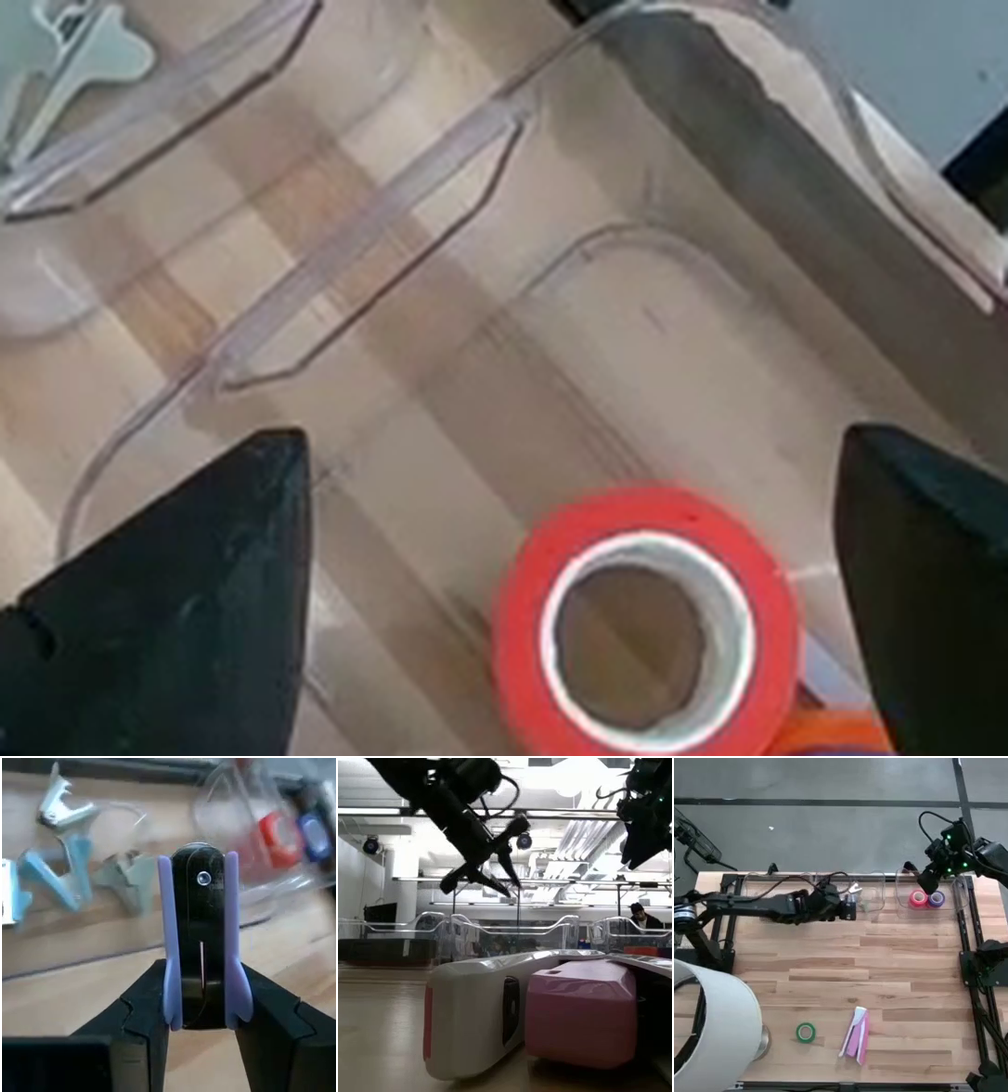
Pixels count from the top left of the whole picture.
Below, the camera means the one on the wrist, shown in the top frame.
Could you figure out which of point (878, 637) and point (865, 303) is farther away?
point (865, 303)
What depth would a depth sensor at the camera report for point (476, 452)? Give it in metres. Leave out the unit.
0.331
How far into the scene is the red-orange tape located at (647, 642), counting from the camera? Give it in metres. Leave out the unit.
0.320
Distance of point (505, 448) from the lens? Give it in metres. Leave out the unit.
0.331
Say the depth of point (415, 410). Give it in metres. Leave out the unit.
0.333
Quick sanity check: point (204, 399) more than 0.76 meters out from the camera? (yes/no)
no
Any idea how far point (204, 399) is from the red-orange tape located at (647, 642)? Give it in metres. Leave out the unit.
0.122
